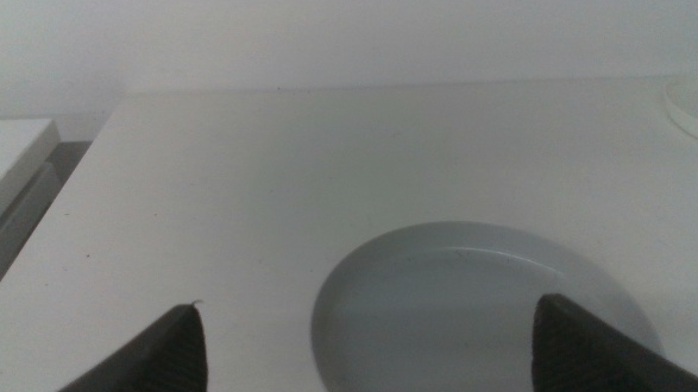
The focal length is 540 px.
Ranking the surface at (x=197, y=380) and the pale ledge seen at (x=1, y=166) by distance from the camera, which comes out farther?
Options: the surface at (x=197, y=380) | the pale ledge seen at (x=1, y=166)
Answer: the pale ledge seen at (x=1, y=166)
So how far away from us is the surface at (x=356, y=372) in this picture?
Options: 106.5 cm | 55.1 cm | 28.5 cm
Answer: 28.5 cm
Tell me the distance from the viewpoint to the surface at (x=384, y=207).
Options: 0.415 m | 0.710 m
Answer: 0.415 m
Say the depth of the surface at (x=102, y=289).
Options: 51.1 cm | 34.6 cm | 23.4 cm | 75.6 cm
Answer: 34.6 cm
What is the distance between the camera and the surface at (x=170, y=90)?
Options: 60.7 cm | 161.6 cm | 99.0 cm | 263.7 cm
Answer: 60.7 cm
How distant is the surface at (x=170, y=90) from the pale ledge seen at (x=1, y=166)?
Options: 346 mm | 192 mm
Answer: 192 mm
